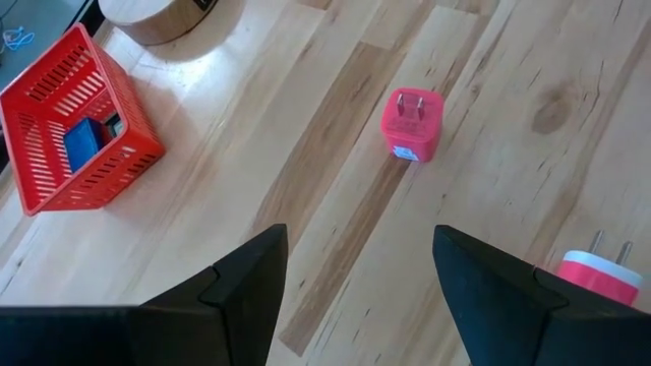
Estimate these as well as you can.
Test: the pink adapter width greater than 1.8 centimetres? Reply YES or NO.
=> YES
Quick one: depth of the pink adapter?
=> approximately 19.9 centimetres
